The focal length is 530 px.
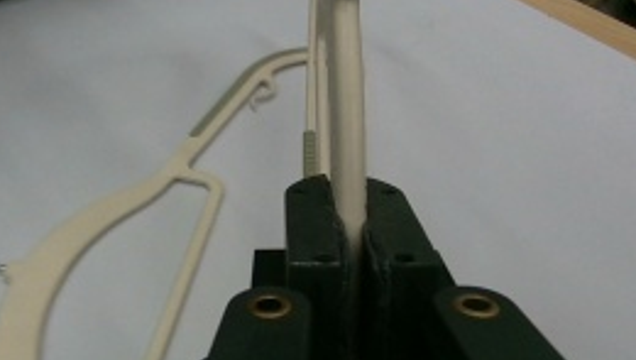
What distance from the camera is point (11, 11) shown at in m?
0.35

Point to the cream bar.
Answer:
[343,79]

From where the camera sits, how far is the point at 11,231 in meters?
0.23

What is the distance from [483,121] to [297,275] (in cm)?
27.9

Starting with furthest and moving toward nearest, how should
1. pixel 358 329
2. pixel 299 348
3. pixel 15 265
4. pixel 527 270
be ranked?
pixel 527 270 > pixel 15 265 > pixel 358 329 > pixel 299 348

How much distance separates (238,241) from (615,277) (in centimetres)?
18.2

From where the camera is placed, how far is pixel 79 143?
276mm

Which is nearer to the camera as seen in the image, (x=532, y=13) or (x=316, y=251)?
(x=316, y=251)

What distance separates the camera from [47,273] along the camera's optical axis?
219mm

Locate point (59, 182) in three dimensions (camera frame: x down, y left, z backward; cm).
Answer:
(0.1, 12.7, -25.6)

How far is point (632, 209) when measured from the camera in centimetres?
29.6

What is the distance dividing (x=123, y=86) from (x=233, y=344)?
0.28m

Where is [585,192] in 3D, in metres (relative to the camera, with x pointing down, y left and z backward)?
(0.007, -0.148, -0.300)

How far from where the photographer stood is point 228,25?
370 millimetres

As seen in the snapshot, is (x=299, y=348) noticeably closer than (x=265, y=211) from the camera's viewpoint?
Yes

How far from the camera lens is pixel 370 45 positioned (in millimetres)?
375

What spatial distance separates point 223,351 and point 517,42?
0.40 meters

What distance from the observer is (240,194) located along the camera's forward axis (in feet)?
0.87
